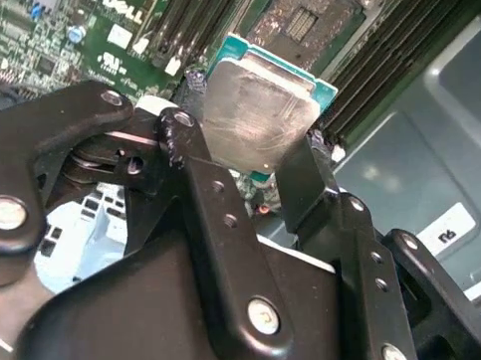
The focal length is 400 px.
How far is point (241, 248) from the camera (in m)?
0.073
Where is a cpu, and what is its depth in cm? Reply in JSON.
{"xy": [256, 109], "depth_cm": 14.3}
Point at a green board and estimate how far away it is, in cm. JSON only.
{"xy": [135, 0], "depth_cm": 24.4}
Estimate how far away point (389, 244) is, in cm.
11.0
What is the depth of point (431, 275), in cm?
10.0
